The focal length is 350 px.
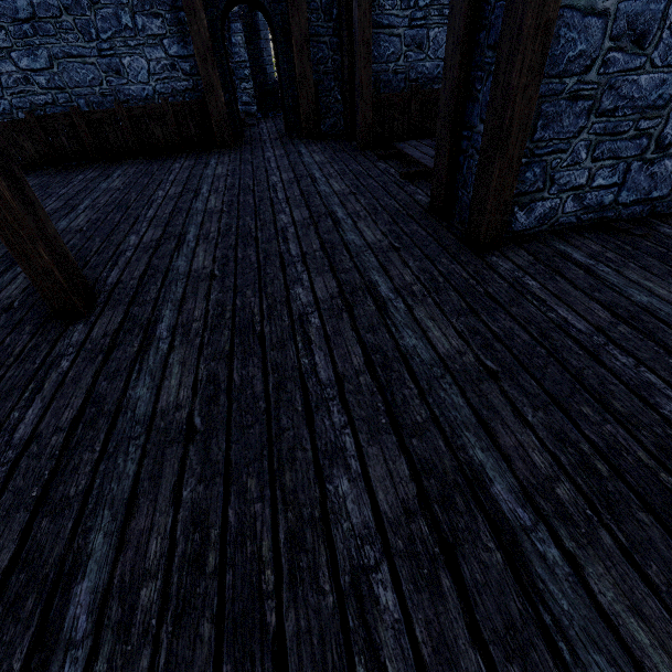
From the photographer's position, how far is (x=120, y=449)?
2.13 meters

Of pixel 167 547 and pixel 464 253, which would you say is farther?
pixel 464 253

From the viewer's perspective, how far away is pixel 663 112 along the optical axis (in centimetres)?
343

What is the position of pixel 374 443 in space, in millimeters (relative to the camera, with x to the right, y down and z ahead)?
(224, 622, 2042)

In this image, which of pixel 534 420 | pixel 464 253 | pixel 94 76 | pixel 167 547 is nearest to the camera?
pixel 167 547

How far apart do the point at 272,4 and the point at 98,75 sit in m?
4.05

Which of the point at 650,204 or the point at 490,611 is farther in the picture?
the point at 650,204

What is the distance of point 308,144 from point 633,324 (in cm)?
788

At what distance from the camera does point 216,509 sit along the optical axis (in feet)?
5.92

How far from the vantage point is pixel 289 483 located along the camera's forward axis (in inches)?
74.2

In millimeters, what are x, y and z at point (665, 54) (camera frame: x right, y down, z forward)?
(2881, -2457, 3117)

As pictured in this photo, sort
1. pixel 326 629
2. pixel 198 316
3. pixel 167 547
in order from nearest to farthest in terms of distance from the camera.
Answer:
pixel 326 629 → pixel 167 547 → pixel 198 316

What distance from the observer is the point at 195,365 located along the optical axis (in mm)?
2675

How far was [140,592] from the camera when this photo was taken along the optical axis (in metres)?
1.54

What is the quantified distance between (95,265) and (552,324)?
4.76 m

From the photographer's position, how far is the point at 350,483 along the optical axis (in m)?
1.86

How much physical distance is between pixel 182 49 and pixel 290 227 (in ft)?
20.7

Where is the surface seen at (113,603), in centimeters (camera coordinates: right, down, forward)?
(-97, 116, 152)

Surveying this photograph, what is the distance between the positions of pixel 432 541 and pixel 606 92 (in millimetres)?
4048

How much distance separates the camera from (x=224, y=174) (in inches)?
269

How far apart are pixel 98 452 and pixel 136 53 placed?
9.11 m

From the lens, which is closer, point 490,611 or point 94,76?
point 490,611

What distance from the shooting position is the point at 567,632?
1342mm
